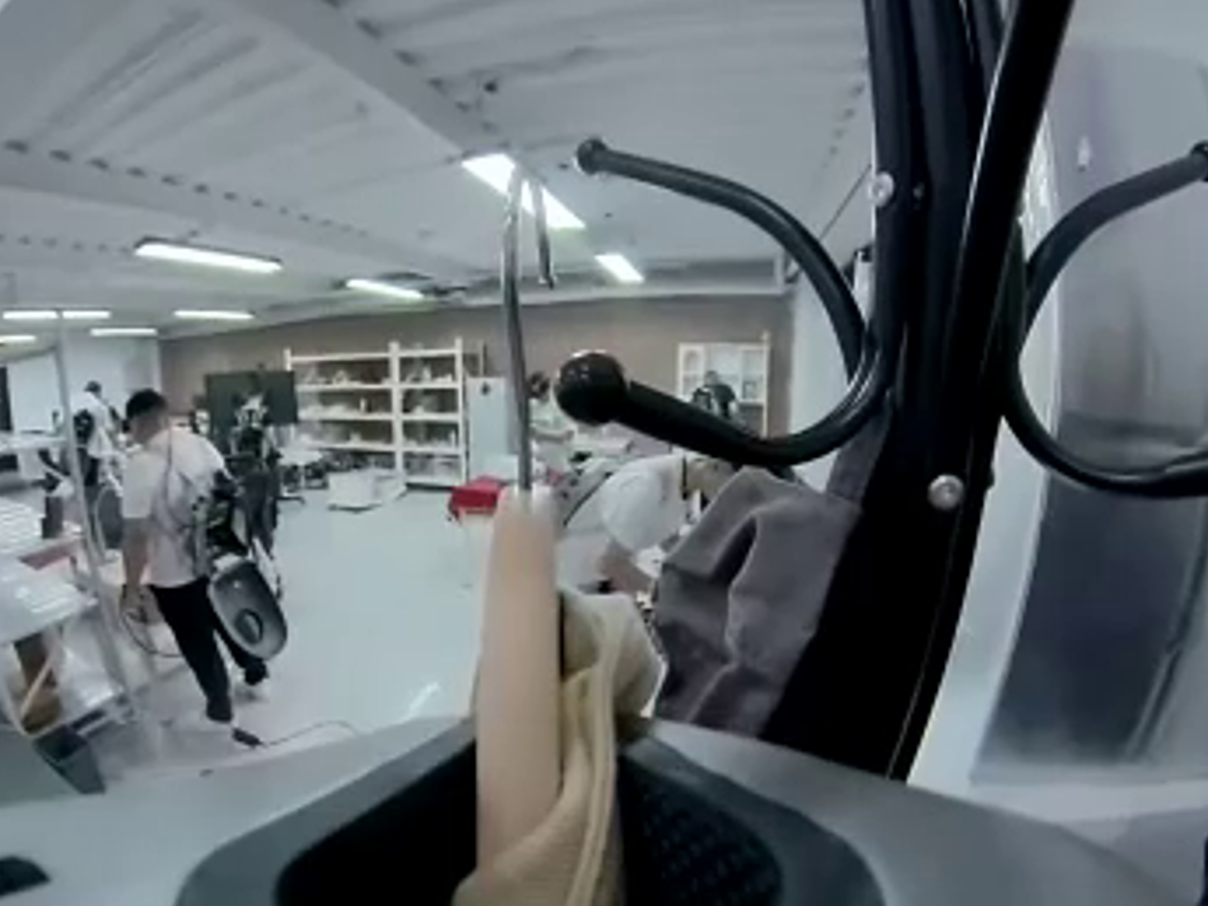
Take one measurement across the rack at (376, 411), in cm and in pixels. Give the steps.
Real size ≈ 124.3 cm
Edges: (377, 352), (384, 474)
Apparent size = √((384 − 377)² + (474 − 352)²) = 122 px
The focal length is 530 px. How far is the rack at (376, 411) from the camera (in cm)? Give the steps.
Depth = focal length × real size / apparent size = 530 × 124.3 / 122 = 540.0 cm
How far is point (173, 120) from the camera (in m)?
1.984
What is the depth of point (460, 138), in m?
2.236
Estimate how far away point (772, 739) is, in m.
0.190
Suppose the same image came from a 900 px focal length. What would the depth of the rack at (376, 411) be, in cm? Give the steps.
Depth = focal length × real size / apparent size = 900 × 124.3 / 122 = 917.0 cm
